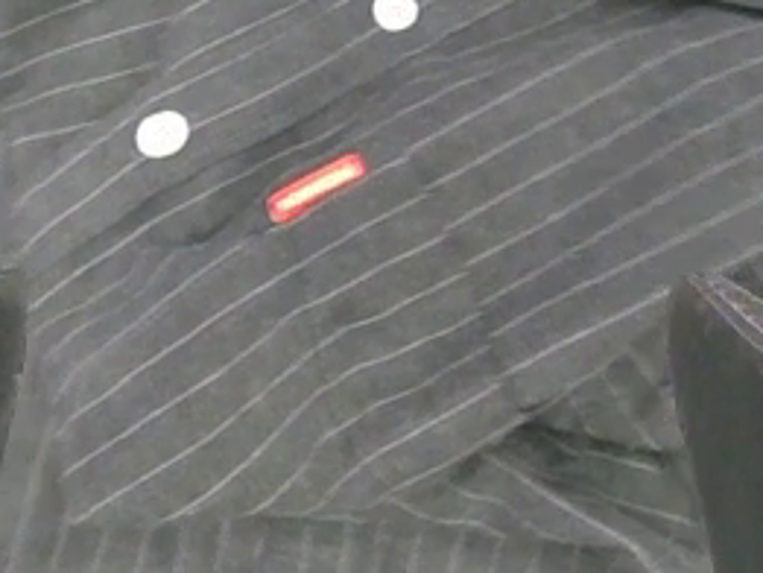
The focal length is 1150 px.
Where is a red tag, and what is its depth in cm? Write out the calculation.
Position in the image: (308, 191)
Opposite edges: (269, 215), (361, 159)
Span in the image = √((361 - 269)² + (215 - 159)²) = 108 px
Actual span ≈ 2.7 cm
Distance = focal length × actual span / span in the image = 1150 × 2.7 / 108 = 28.8 cm
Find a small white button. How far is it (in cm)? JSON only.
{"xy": [165, 133], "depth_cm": 30.7}
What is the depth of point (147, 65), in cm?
33.7
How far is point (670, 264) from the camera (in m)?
0.29
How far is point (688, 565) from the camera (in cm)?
30.9
